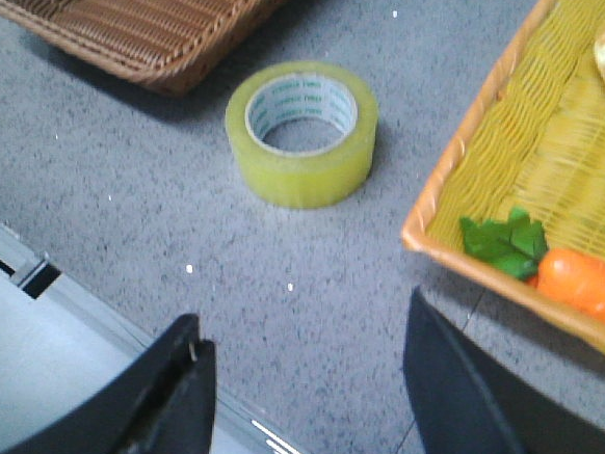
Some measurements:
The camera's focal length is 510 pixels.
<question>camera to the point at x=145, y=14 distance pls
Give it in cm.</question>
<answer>The depth is 49.1 cm.</answer>
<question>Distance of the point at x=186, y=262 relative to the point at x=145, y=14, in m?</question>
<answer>0.273 m or so.</answer>
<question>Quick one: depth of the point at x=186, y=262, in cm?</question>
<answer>It's 36.6 cm away.</answer>
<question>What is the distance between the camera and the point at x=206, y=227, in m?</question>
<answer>The point at x=206, y=227 sits about 0.381 m away.</answer>
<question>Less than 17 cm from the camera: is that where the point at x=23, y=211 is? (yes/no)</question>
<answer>No.</answer>
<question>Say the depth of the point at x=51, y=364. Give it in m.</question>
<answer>1.242 m.</answer>
